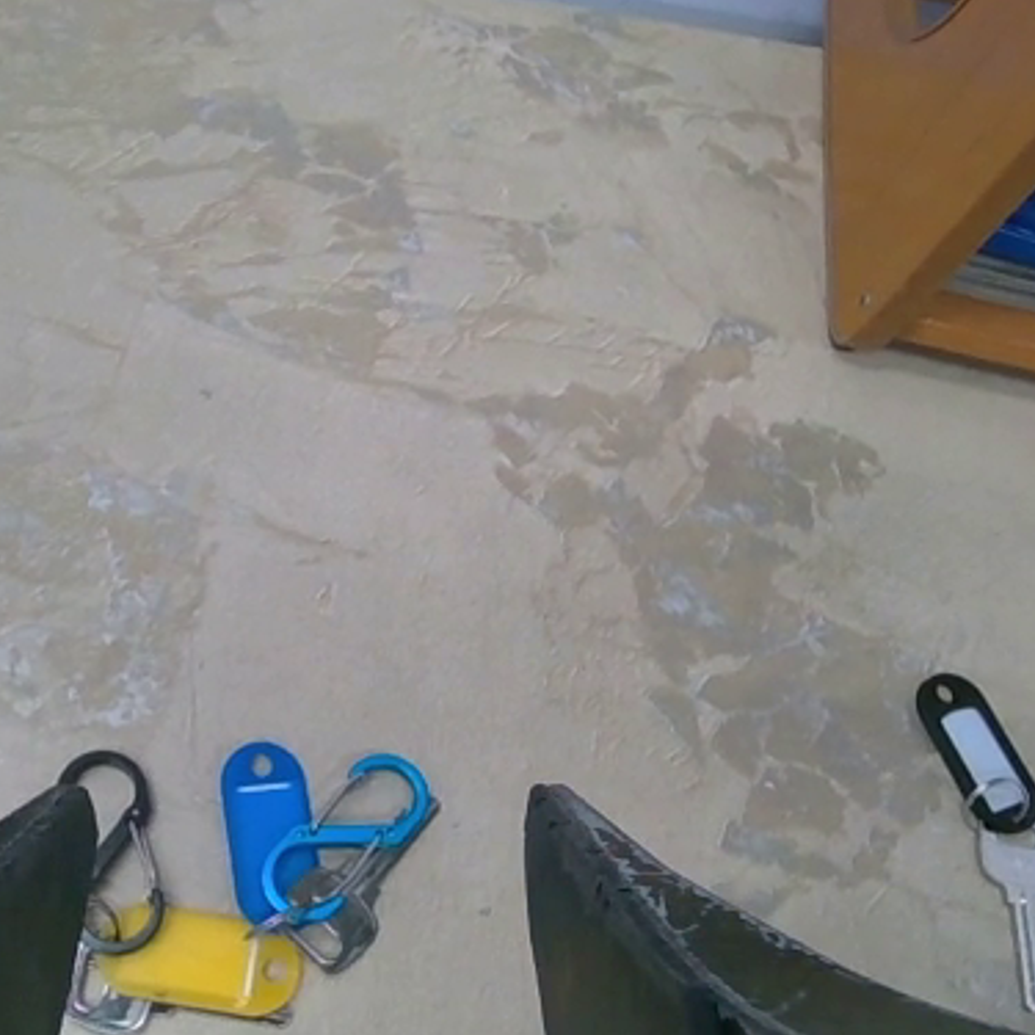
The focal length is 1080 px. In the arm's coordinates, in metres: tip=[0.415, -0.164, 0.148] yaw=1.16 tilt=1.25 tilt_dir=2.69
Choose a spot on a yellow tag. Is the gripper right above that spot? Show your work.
Yellow tag: at (202, 964)
Where the gripper would land: (265, 936)
Error right in the picture ~ -0.015 m
Error up in the picture ~ -0.006 m
Picture right, in the arm's axes = (cos(yaw), sin(yaw)) = (cos(1.16), sin(1.16)) = (0.399, 0.917)
Picture up, in the arm's axes = (-sin(yaw), cos(yaw)) = (-0.917, 0.399)
Move = error right * picture right + error up * picture up = -0.015 * (0.399, 0.917) + (-0.006) * (-0.917, 0.399) = (0.000, -0.016) m
Target = tip + move = (0.415, -0.164) + (0.000, -0.016) = (0.415, -0.180) m
Distance to move = sqrt(0.000**2 + (-0.016)**2) = 0.016 m
Lined up (within 0.02 m)? 0.016 < 0.02, so yes
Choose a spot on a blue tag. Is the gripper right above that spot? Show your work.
Blue tag: at (263, 787)
Where the gripper would land: (265, 936)
Error right in the picture ~ -0.001 m
Error up in the picture ~ 0.038 m
Picture right, in the arm's axes = (cos(yaw), sin(yaw)) = (cos(1.16), sin(1.16)) = (0.399, 0.917)
Picture up, in the arm's axes = (-sin(yaw), cos(yaw)) = (-0.917, 0.399)
Move = error right * picture right + error up * picture up = -0.001 * (0.399, 0.917) + 0.038 * (-0.917, 0.399) = (-0.035, 0.014) m
Target = tip + move = (0.415, -0.164) + (-0.035, 0.014) = (0.380, -0.150) m
Distance to move = sqrt((-0.035)**2 + 0.014**2) = 0.038 m
Lined up (within 0.02 m)? 0.038 >= 0.02, so no
